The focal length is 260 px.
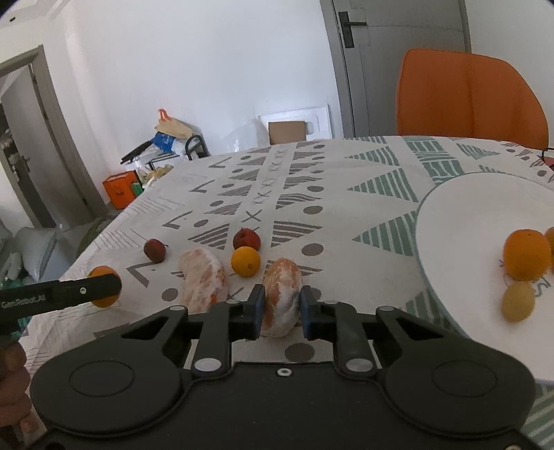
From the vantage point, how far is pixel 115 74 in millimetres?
1493

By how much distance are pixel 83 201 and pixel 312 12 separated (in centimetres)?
279.1

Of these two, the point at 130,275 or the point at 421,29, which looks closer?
the point at 130,275

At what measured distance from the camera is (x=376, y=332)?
8.2cm

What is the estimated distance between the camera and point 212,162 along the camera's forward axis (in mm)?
458

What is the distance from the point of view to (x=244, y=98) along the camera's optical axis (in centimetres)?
153.3

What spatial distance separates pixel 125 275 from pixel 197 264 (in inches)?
4.17

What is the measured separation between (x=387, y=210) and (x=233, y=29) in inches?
64.09

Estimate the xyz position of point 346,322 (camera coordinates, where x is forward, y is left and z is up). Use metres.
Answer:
(0.080, -0.020, -0.031)

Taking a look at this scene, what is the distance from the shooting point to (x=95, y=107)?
170.5cm

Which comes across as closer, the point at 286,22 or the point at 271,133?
the point at 286,22

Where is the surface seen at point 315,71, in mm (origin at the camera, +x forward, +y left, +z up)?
(1334, -182, 943)

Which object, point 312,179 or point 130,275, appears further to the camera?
point 312,179

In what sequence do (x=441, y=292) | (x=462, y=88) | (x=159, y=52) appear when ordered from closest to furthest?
1. (x=441, y=292)
2. (x=462, y=88)
3. (x=159, y=52)

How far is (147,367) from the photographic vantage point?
5.0 centimetres

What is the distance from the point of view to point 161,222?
320mm

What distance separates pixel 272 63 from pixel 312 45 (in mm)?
272

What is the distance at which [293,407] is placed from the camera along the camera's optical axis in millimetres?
43

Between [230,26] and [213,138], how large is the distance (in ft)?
2.717

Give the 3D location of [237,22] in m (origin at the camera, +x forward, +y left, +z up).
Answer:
(1.198, 0.294, 1.275)

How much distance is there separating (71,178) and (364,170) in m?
2.978

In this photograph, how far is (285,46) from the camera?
126.6cm

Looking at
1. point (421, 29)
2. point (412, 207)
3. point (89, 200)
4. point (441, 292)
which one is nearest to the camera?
point (441, 292)
